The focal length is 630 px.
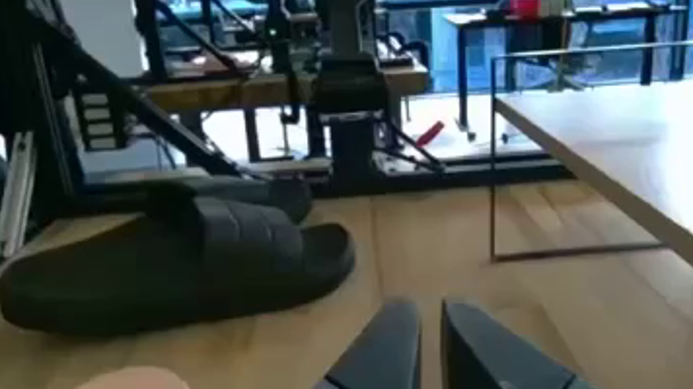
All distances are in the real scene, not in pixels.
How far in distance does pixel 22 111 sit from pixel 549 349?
0.618 meters

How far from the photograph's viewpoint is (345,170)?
2.507 feet

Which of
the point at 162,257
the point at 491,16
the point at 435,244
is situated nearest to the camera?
the point at 162,257

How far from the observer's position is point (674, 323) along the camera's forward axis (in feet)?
1.414

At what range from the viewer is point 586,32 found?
4057 millimetres

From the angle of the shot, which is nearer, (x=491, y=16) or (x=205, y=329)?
(x=205, y=329)

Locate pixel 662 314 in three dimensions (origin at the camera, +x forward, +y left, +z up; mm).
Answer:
(444, -229, -87)

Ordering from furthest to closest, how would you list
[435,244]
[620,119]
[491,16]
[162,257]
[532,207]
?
[491,16]
[532,207]
[435,244]
[162,257]
[620,119]

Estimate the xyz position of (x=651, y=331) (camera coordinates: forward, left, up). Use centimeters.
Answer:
(42.3, -21.0, -9.5)

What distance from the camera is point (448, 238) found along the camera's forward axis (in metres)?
0.618

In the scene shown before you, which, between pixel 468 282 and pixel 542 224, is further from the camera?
pixel 542 224

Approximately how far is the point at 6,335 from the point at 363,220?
13.63 inches

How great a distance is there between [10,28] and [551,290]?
613 mm

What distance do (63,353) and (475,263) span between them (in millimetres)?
337

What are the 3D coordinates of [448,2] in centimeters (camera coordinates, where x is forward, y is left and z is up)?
(427.5, -69.1, 128.7)

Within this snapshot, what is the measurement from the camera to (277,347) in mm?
451

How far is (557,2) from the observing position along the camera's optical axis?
11.985 feet

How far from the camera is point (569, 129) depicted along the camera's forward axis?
387 mm

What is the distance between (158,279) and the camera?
486 mm

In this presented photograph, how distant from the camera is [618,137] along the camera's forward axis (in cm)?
36.3

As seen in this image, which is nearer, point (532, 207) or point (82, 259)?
point (82, 259)

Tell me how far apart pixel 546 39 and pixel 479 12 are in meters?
0.543

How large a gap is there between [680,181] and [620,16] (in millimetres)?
4210
